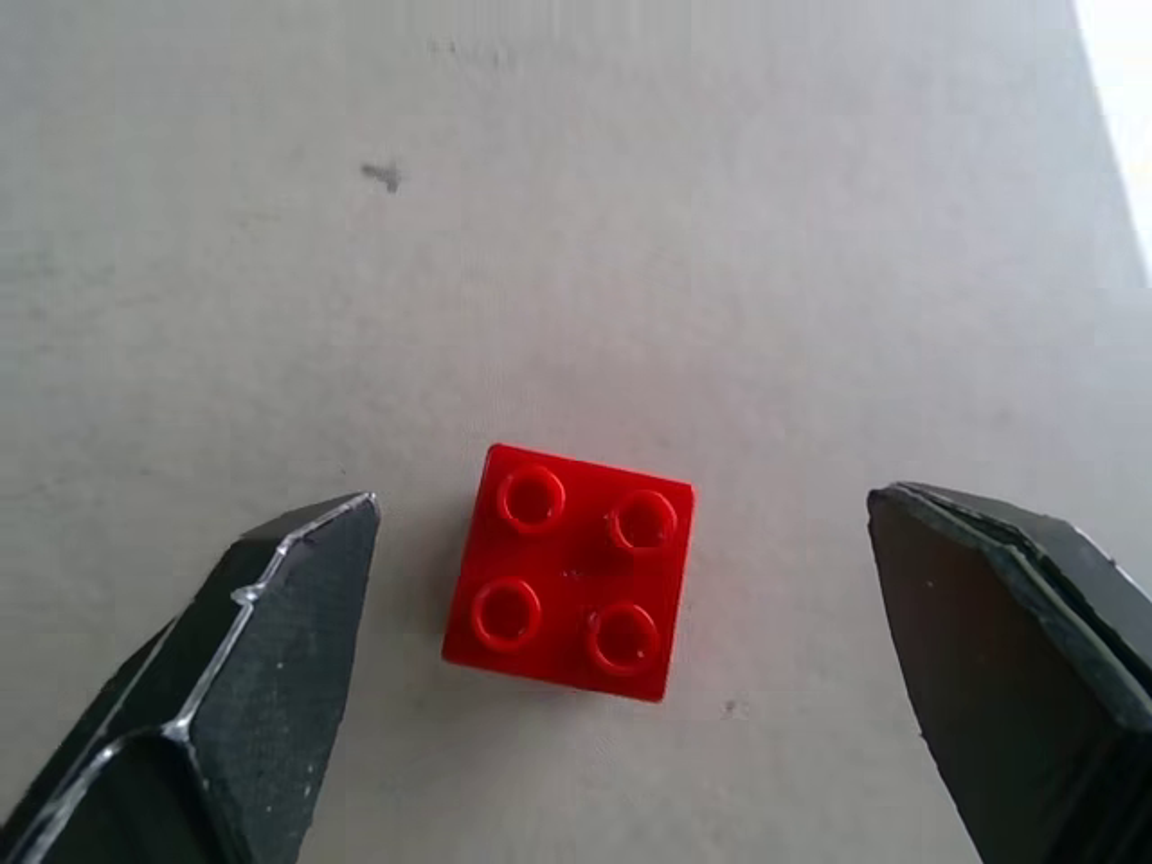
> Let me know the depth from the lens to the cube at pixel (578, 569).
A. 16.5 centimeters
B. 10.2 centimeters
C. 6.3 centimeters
B
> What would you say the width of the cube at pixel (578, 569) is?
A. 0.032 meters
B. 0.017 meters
A
